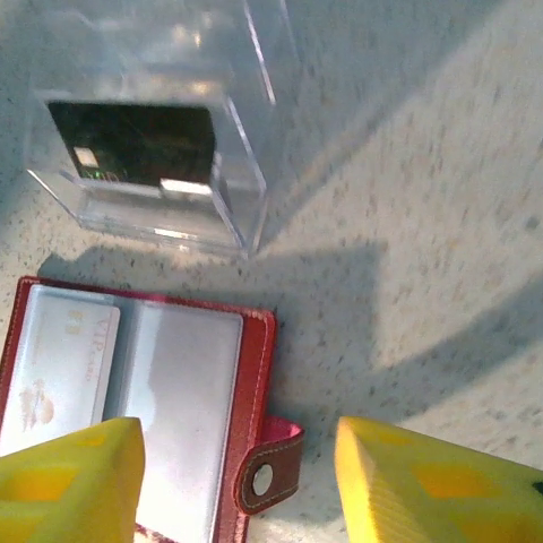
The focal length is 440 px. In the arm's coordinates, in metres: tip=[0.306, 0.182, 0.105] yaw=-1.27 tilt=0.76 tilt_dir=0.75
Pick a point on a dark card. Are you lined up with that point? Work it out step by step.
Dark card: at (135, 141)
Spot straight below the gripper: (326, 406)
Error right in the picture ~ -0.063 m
Error up in the picture ~ 0.107 m
Picture right, in the arm's axes = (cos(yaw), sin(yaw)) = (cos(-1.27), sin(-1.27)) = (0.296, -0.955)
Picture up, in the arm's axes = (-sin(yaw), cos(yaw)) = (0.955, 0.296)
Move = error right * picture right + error up * picture up = -0.063 * (0.296, -0.955) + 0.107 * (0.955, 0.296) = (0.084, 0.092) m
New position = tip + move = (0.306, 0.182) + (0.084, 0.092) = (0.390, 0.274) m
Distance to move = sqrt(0.084**2 + 0.092**2) = 0.125 m
Lined up (within 0.02 m)? 0.125 >= 0.02, so no
